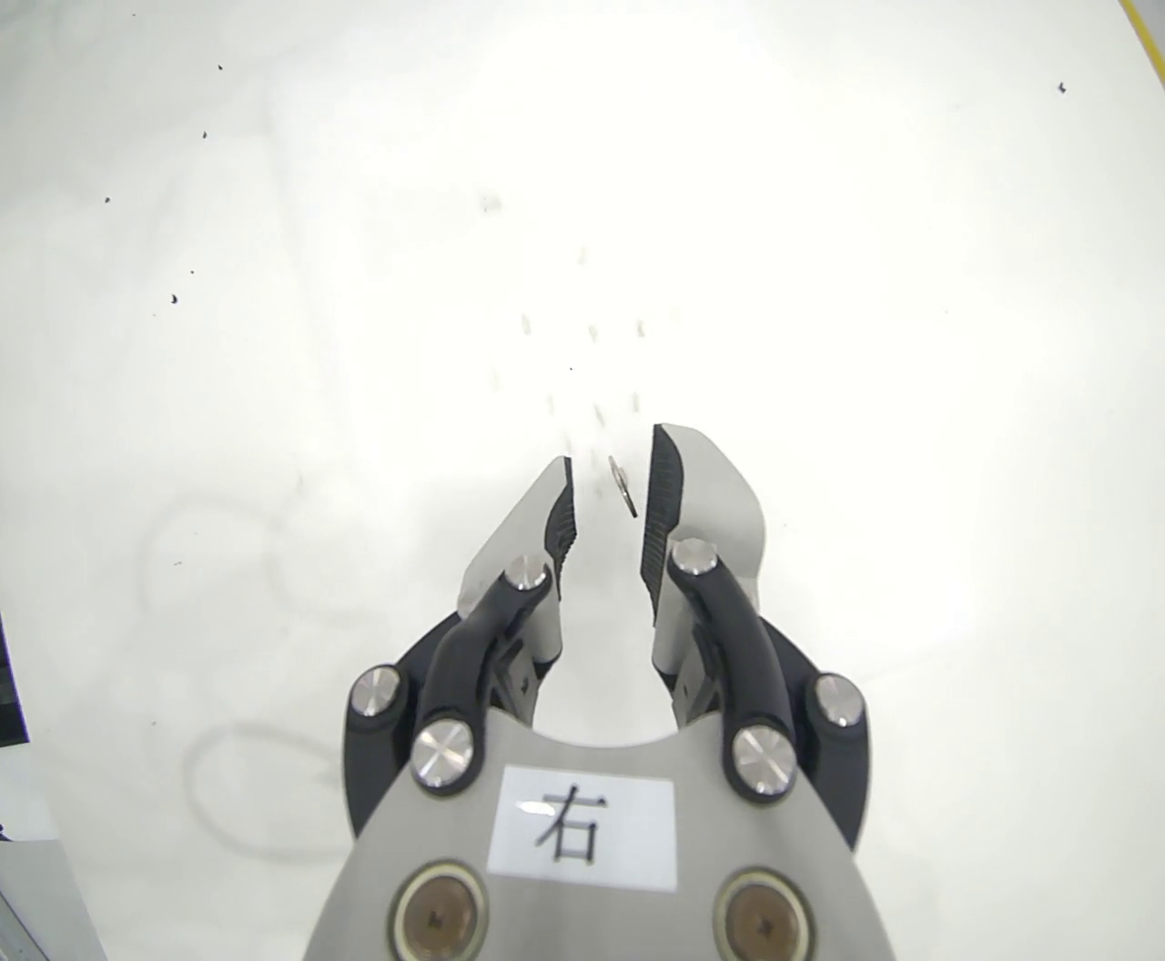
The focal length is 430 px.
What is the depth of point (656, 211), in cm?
15.8
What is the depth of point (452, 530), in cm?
15.4
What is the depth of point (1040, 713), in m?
0.139
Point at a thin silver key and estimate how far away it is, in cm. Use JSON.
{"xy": [621, 485], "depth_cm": 15.1}
